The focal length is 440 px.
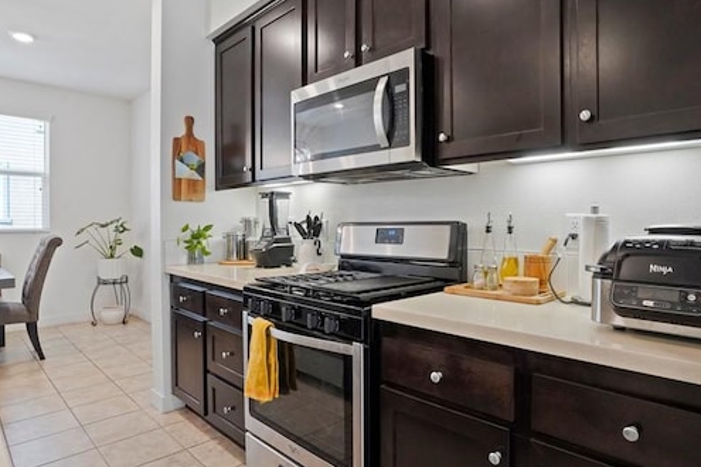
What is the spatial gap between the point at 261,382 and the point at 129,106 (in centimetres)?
526

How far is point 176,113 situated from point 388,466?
8.12 ft

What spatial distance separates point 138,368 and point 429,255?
296cm

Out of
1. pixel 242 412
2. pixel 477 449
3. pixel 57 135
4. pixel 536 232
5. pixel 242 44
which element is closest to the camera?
pixel 477 449

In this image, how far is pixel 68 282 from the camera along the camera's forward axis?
17.9ft

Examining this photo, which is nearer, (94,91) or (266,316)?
(266,316)

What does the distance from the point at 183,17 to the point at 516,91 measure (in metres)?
2.45

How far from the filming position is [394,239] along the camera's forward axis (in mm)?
2154

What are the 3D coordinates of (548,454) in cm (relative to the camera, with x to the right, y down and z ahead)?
(50, 56, 109)

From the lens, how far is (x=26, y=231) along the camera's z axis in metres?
5.13

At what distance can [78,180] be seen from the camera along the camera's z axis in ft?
18.0

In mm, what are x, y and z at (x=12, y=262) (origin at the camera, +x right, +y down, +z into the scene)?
(-3719, 315, 5071)

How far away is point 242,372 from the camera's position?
7.21 feet

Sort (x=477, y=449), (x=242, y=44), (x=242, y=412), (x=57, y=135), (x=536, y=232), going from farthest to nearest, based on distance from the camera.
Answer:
(x=57, y=135) > (x=242, y=44) > (x=242, y=412) > (x=536, y=232) > (x=477, y=449)

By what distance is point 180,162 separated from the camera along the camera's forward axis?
9.59 feet

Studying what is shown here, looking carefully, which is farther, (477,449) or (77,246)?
(77,246)

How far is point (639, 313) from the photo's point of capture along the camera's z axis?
104 centimetres

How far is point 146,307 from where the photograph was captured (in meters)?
5.52

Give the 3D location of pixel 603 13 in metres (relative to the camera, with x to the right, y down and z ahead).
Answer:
(0.72, -0.63, 1.19)

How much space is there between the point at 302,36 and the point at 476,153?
49.7 inches

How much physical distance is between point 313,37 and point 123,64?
10.5ft

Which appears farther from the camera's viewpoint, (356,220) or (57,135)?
(57,135)

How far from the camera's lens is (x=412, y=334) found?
140 cm
